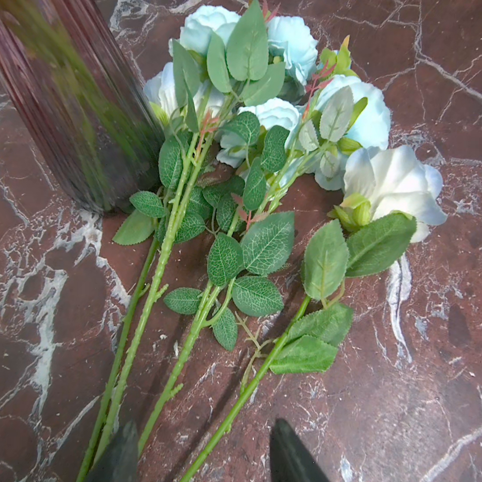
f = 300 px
Side of the vase near (x=67, y=75) with respect to the end effector: left or right? Answer in a sentence.
Answer:
From the hand's current position, the vase near (x=67, y=75) is to the left.
Side of the long green stem near (x=245, y=395) with respect to the end effector: left or right? Answer in a sentence.
Answer:
From the hand's current position, the long green stem near (x=245, y=395) is to the right.
How far away along the pointing direction is the long green stem near (x=245, y=395) from the gripper fingertips in inches? Answer in a sentence.
Answer:
The remaining forward travel before the fingers are even with the long green stem near (x=245, y=395) is 3.2 inches.
How far back from the lens is the vase near (x=67, y=75) in inches? Answer in a sentence.
Answer:
From the viewpoint of this photo, the vase near (x=67, y=75) is 7.0 inches away.
